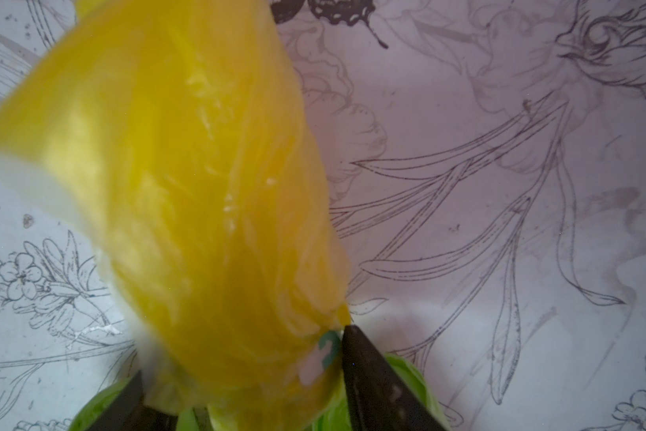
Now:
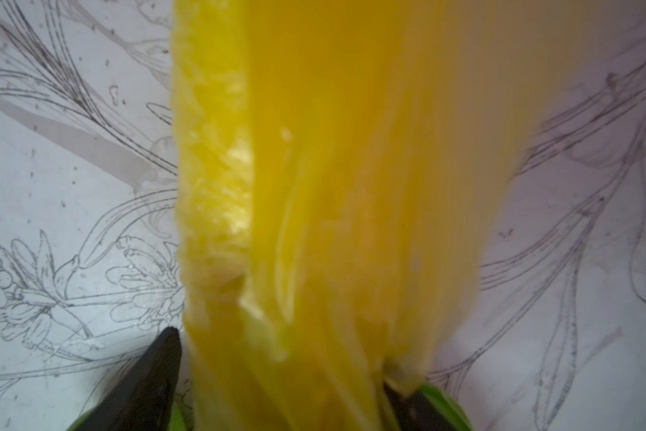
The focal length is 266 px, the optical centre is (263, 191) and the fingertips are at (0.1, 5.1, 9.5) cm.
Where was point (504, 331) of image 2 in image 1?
[459, 312]
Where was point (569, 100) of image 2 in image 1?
[496, 121]
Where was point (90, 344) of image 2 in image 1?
[107, 330]
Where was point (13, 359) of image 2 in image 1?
[39, 345]
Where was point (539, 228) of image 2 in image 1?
[480, 224]
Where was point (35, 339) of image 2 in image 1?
[59, 327]
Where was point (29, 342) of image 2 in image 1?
[54, 330]
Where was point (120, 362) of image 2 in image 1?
[132, 346]
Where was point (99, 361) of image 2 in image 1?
[114, 346]
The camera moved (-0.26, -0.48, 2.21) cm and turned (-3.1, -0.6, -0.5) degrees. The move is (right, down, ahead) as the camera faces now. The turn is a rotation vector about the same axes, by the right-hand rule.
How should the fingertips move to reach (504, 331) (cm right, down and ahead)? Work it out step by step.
Same point in image 1: (459, 312)
Lens distortion: small
With the camera's turn undone = (459, 312) rotated by (3.1, 0.6, 0.5) degrees = (458, 298)
Parallax in x = 458 - 504 = -46 px
Pixels from centre = 458 - 263 = 195 px
Depth = (focal length * move right - pixels from centre * move ahead) / parallax = (266 * (-0.26) - 195 * 2.21) / (-46) = (-69.16 - 430.95) / (-46) = -500.11 / (-46) = 10.9 cm
Right of the camera ~ 9.9 cm
Down from the camera ~ 5.4 cm
From the fingertips = (right, down, depth) - fingertips = (9.9, 5.4, 10.9) - (0.1, 5.1, 9.5) = (9.8, 0.3, 1.4) cm
Between the fingers? no
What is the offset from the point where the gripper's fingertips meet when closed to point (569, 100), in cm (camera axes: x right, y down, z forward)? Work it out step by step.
Same point in image 1: (496, 121)
Lens distortion: small
With the camera's turn undone = (496, 121) rotated by (3.1, 0.6, 0.5) degrees = (505, 107)
Parallax in x = 505 - 569 = -64 px
Pixels from centre = 505 - 263 = 242 px
Depth = (focal length * move right - pixels from centre * move ahead) / parallax = (266 * (-0.26) - 242 * 2.21) / (-64) = (-69.16 - 534.82) / (-64) = -603.98 / (-64) = 9.4 cm
Right of the camera ~ 10.9 cm
Down from the camera ~ -3.0 cm
From the fingertips = (right, down, depth) - fingertips = (10.9, -3.0, 9.4) - (0.1, 5.1, 9.5) = (10.8, -8.1, -0.1) cm
Between the fingers? no
